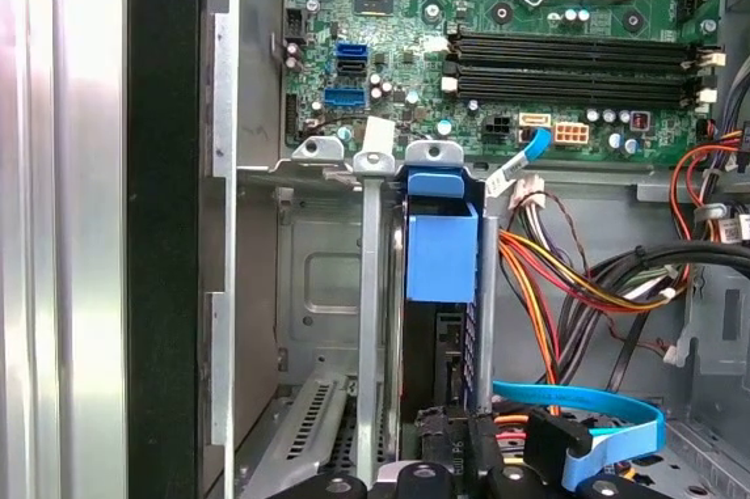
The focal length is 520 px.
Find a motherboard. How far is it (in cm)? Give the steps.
Location: (470, 32)
Edge pixels: (283, 42), (715, 42)
Apparent size = 715 − 283 = 432 px
True size ≈ 24.9 cm
Depth = focal length × true size / apparent size = 520 × 24.9 / 432 = 30.0 cm
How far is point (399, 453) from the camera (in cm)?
16.7
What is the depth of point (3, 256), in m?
0.312
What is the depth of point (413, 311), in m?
0.164
